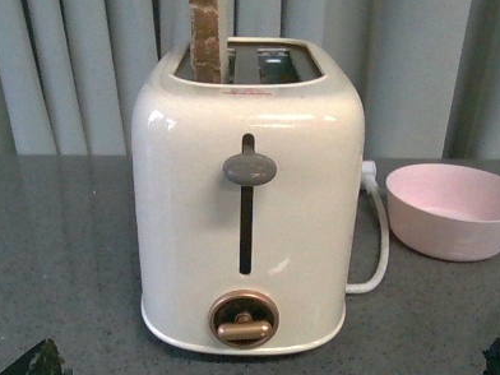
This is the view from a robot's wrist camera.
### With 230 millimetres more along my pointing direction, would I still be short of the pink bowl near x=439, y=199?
Yes.

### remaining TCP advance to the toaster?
130 millimetres.

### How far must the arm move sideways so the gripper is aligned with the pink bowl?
Right by 204 millimetres.

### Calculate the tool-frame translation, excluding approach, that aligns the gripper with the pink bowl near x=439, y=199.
Right by 204 millimetres and down by 141 millimetres.

